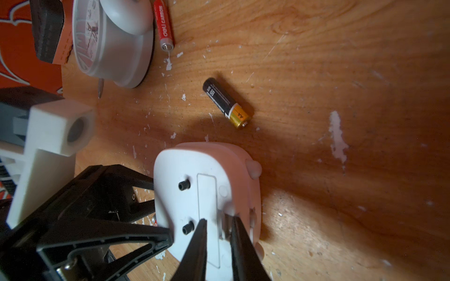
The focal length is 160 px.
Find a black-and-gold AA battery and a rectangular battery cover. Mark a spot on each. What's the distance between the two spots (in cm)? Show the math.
Black-and-gold AA battery: at (226, 103), depth ≈ 12.3 cm
Rectangular battery cover: at (207, 194), depth ≈ 10.3 cm
Offset in the image plane ≈ 6.1 cm
Depth offset = 12.3 − 10.3 = 2.0 cm
Straight-line distance = √(offset in the image plane² + depth offset²) = √(6.1² + 2.0²) = 6.4 cm
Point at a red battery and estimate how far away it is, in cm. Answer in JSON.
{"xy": [164, 24], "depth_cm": 16.6}
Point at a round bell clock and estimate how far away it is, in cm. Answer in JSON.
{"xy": [110, 41], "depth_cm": 16.5}
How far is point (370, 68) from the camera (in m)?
0.083
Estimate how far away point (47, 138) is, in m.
0.101
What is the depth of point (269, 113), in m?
0.116
